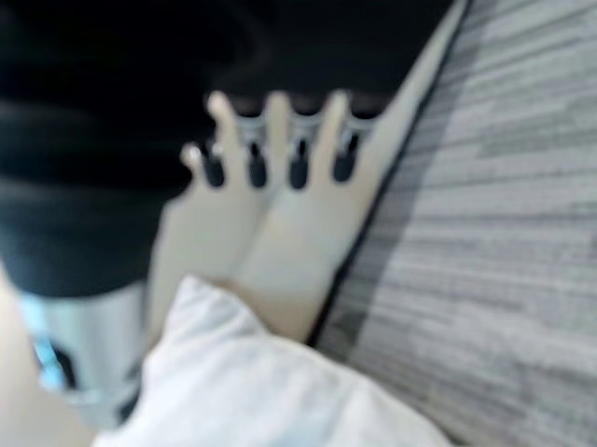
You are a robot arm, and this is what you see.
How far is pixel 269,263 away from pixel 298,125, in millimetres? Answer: 268
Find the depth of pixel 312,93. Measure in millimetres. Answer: 71
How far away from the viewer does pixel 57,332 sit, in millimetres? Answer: 63
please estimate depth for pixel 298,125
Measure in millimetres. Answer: 147
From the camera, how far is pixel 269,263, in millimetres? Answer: 398
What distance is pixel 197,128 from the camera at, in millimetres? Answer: 57
